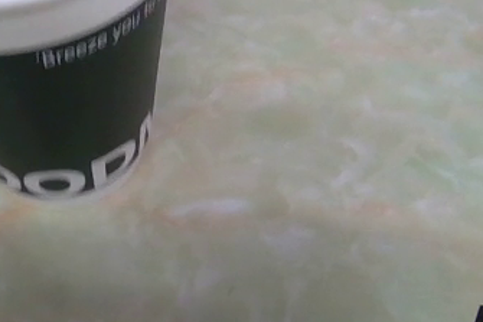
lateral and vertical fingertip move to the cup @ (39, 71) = left by 4 centimeters, up by 2 centimeters
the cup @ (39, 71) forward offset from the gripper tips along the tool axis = 5 centimeters
